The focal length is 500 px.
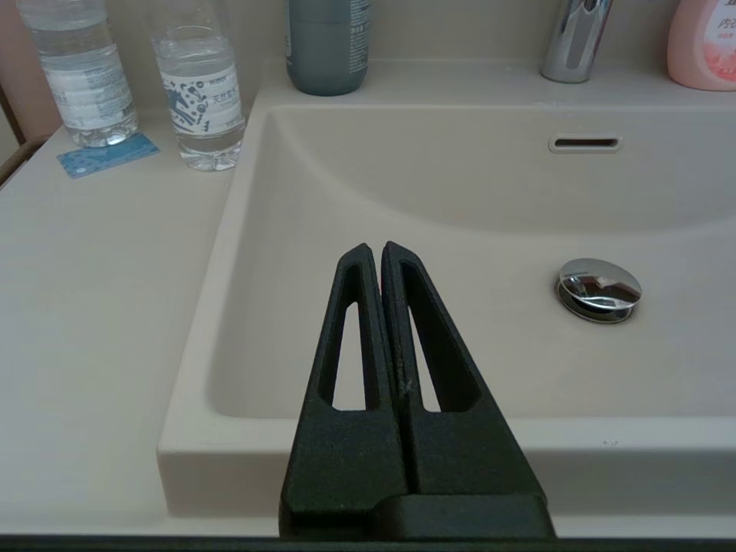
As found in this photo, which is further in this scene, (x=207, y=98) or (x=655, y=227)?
(x=655, y=227)

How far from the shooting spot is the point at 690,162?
469 millimetres

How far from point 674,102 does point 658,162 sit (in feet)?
0.172

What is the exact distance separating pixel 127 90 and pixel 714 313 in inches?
21.54

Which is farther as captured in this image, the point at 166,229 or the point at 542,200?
the point at 542,200

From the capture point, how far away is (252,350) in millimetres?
264

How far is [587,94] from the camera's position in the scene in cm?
46.2

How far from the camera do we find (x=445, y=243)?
1.555ft

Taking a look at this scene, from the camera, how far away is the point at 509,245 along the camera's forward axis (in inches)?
18.90

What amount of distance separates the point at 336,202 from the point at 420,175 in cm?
8.1

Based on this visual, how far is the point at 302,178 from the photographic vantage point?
1.431 ft

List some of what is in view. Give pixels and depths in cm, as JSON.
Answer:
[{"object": "sink basin", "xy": [455, 215], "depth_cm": 47.9}, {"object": "chrome drain plug", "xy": [598, 287], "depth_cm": 42.6}]

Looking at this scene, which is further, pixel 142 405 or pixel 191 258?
pixel 191 258

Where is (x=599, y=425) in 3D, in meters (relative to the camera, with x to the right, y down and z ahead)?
(0.088, 0.058, 0.195)

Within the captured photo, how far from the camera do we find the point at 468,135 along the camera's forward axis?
0.449 meters

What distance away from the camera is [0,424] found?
0.816 feet

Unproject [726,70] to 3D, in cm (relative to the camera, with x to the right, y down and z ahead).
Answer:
(31.6, -18.2, 46.1)

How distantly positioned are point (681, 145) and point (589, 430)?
0.376m
